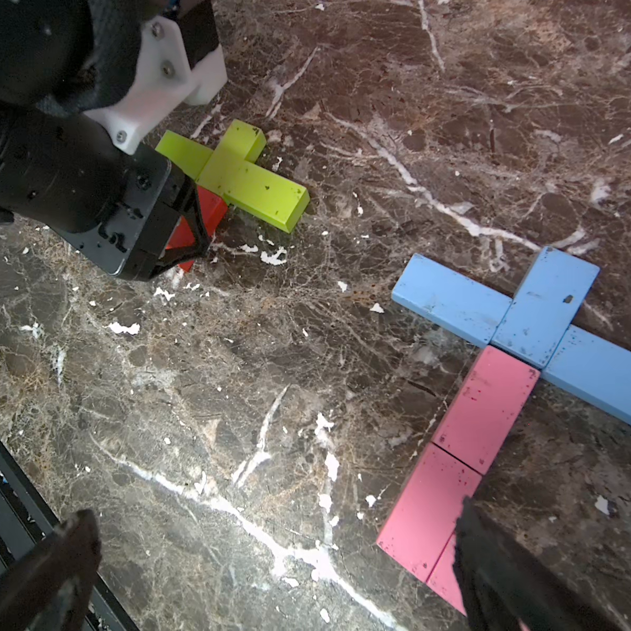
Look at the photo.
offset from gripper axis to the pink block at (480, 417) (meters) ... 0.11 right / 0.04 down
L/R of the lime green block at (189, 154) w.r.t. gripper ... left
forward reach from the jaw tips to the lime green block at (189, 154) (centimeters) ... 26
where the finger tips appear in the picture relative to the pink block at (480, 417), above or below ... below
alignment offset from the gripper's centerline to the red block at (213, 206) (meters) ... 0.05 left / 0.04 up
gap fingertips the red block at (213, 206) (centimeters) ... 23
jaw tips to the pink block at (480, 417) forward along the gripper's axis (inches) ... 4
